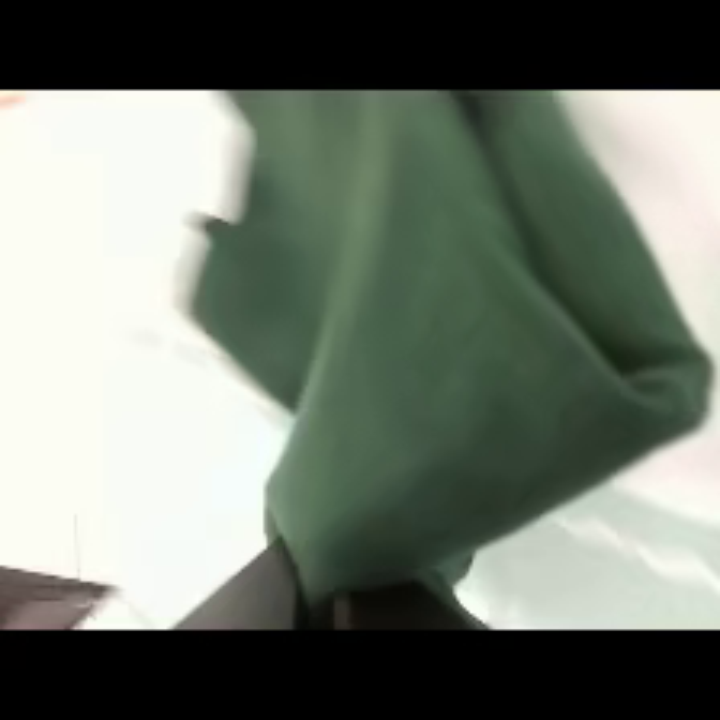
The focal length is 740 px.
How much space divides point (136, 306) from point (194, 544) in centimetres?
19.4

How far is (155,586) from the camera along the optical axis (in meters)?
0.66

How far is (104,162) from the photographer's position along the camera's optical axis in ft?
1.94

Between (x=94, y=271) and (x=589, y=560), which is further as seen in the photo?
(x=94, y=271)

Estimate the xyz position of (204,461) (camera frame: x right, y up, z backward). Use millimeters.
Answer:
(-80, -45, -540)

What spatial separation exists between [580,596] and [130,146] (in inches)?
17.49

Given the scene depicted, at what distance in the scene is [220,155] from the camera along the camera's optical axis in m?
0.45

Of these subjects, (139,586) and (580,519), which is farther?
(139,586)

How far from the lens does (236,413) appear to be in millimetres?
487

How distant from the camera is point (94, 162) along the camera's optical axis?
0.61 metres

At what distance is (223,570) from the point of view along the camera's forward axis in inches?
21.22

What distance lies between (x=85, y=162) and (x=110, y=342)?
15.3 centimetres

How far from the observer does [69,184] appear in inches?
25.92

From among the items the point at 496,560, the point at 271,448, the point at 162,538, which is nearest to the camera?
the point at 496,560

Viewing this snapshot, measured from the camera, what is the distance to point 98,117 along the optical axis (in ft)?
1.93

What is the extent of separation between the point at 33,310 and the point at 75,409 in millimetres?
120

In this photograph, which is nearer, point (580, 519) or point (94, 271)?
point (580, 519)

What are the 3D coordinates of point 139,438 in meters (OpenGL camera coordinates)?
(-0.148, -0.033, -0.630)

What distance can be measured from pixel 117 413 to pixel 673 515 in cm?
51.3

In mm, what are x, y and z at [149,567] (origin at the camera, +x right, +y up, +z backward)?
(-147, -151, -663)

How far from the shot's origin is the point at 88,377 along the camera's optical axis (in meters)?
0.69

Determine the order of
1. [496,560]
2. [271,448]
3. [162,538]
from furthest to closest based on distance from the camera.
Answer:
1. [162,538]
2. [271,448]
3. [496,560]

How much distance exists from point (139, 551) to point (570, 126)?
1.791ft
